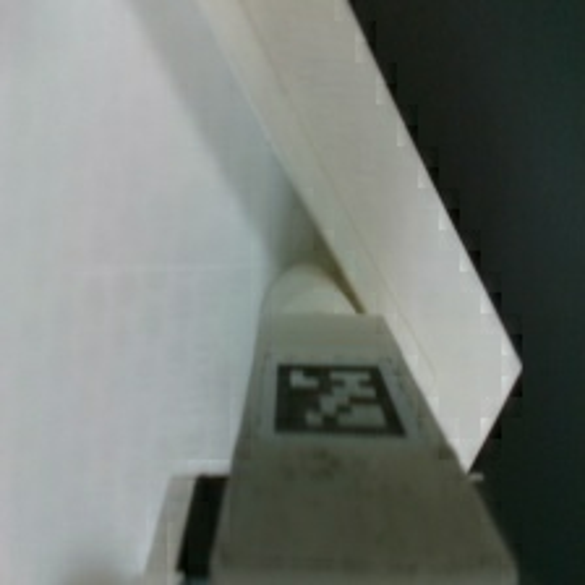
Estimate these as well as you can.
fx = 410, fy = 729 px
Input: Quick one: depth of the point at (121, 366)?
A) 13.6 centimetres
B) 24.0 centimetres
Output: A
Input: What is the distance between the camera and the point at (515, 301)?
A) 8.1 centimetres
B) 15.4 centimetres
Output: B
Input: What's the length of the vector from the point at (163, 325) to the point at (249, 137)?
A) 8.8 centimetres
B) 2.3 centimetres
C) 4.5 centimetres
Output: C
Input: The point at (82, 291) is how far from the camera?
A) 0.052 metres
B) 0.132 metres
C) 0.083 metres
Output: B
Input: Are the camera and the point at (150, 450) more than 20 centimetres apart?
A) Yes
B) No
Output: B
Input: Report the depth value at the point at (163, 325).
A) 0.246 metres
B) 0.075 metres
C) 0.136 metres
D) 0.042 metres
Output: C
